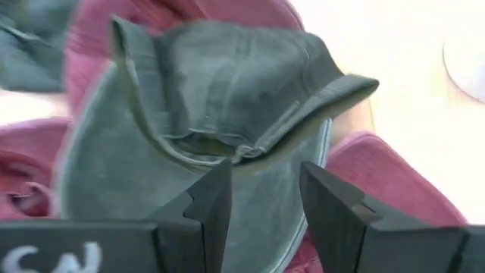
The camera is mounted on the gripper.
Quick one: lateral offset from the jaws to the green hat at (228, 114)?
Estimate: 21 millimeters to the left.
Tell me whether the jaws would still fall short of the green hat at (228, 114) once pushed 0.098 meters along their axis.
no
